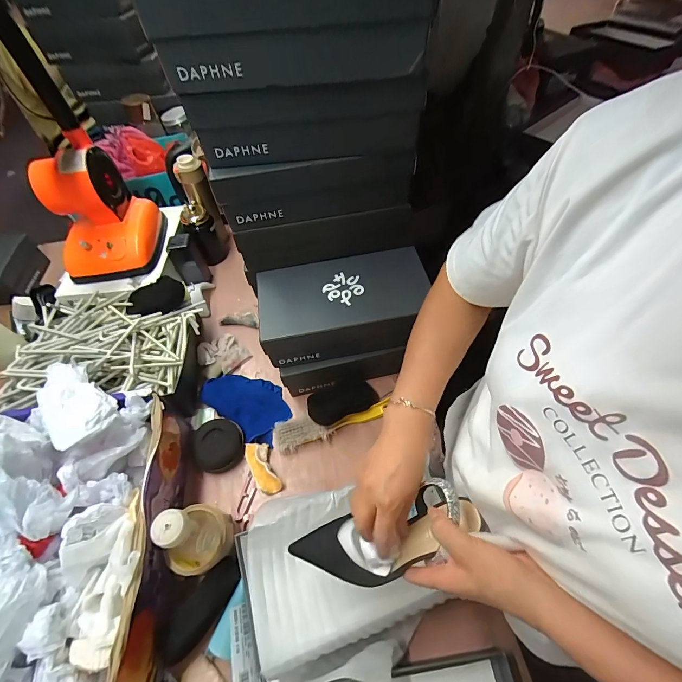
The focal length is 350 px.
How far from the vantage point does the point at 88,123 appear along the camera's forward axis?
1228 mm

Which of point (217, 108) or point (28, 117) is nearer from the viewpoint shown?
point (217, 108)

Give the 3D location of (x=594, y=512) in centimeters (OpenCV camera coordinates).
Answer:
(16.0, 10.8, 21.7)

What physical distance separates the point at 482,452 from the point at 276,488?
382 mm

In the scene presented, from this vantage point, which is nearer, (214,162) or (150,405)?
(214,162)

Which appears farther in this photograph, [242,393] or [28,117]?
[28,117]

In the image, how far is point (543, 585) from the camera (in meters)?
0.293

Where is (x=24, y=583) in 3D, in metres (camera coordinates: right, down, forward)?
(-0.352, 0.270, 0.383)

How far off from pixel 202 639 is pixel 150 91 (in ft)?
4.399

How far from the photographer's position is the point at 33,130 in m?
1.374

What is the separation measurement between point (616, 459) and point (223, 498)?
1.893ft

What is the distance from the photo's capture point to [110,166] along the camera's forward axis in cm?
71.3

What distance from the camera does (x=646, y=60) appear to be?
1038mm

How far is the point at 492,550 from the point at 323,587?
23.1 centimetres

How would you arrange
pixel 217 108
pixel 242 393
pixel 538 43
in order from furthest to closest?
1. pixel 538 43
2. pixel 242 393
3. pixel 217 108

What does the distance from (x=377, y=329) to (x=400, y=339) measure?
0.060 meters

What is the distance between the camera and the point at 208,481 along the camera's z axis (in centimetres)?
61.6

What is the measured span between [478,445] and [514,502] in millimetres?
79

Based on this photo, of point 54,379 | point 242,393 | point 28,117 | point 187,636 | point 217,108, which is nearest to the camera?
point 217,108

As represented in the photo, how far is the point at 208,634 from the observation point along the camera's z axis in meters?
0.483

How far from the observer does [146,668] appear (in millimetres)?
435

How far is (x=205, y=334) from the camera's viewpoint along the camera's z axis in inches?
29.77

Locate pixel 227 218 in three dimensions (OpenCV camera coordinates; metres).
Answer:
(-0.173, -0.188, 0.527)
